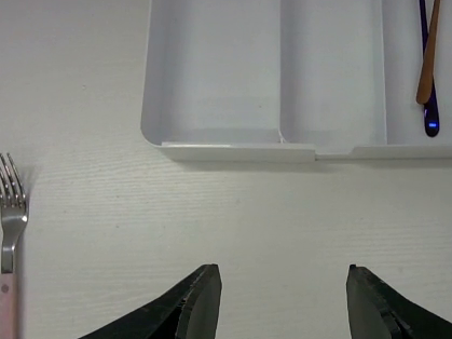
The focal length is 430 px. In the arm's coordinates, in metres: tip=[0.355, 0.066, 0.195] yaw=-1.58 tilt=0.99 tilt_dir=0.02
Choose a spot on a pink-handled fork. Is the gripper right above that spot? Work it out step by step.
Pink-handled fork: pixel (8, 239)
Going straight down, the gripper lands at: (297, 273)
Error right in the picture ≈ -0.243 m
Error up in the picture ≈ 0.030 m
Picture right, in the arm's axes = (cos(yaw), sin(yaw)) = (cos(-1.58), sin(-1.58)) = (-0.009, -1.000)
Picture up, in the arm's axes = (-sin(yaw), cos(yaw)) = (1.000, -0.009)
Move = error right · picture right + error up · picture up = -0.243 · (-0.009, -1.000) + 0.030 · (1.000, -0.009) = (0.032, 0.243) m
New position = tip + move = (0.355, 0.066) + (0.032, 0.243) = (0.387, 0.309) m
Length of the move = √(0.032² + 0.243²) = 0.245 m
Lined up (within 0.02 m)? 0.245 ≥ 0.02, so no
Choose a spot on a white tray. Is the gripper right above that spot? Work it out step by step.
White tray: pixel (232, 151)
Going straight down, the gripper lands at: (297, 273)
Error right in the picture ≈ -0.047 m
Error up in the picture ≈ 0.093 m
Picture right, in the arm's axes = (cos(yaw), sin(yaw)) = (cos(-1.58), sin(-1.58)) = (-0.009, -1.000)
Picture up, in the arm's axes = (-sin(yaw), cos(yaw)) = (1.000, -0.009)
Move = error right · picture right + error up · picture up = -0.047 · (-0.009, -1.000) + 0.093 · (1.000, -0.009) = (0.093, 0.046) m
New position = tip + move = (0.355, 0.066) + (0.093, 0.046) = (0.448, 0.112) m
Length of the move = √(0.093² + 0.046²) = 0.104 m
Lined up (within 0.02 m)? 0.104 ≥ 0.02, so no
